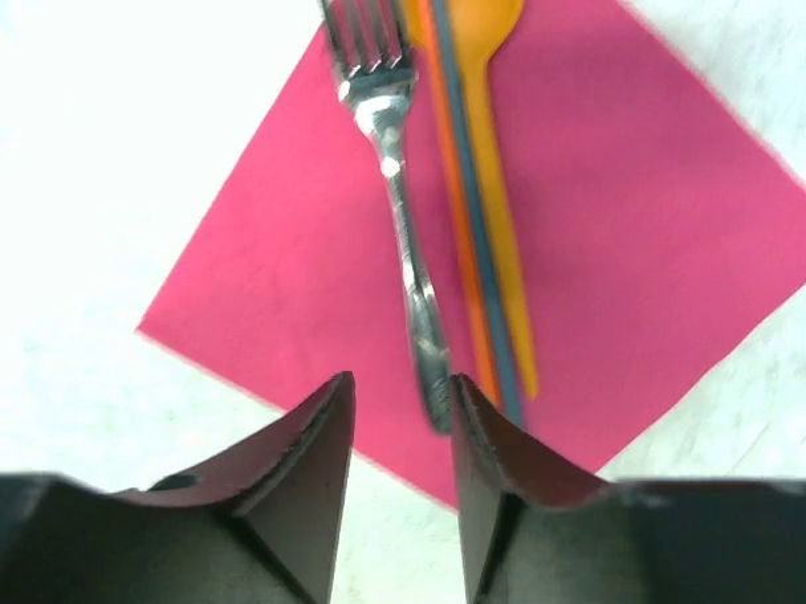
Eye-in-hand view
Give me the depth of the napkin at (667,235).
=> Close to 19.8 cm.
Along the tool's pointing axis, how far past the tip is the fork at (375,85)?
=> Still 9.4 cm.
Is the fork at (375,85) leftward or rightward of the gripper?
=> Pretty sure it's left.
Which direction, left or right, aligns the end effector with the napkin at (667,235)?
=> Right, I think.
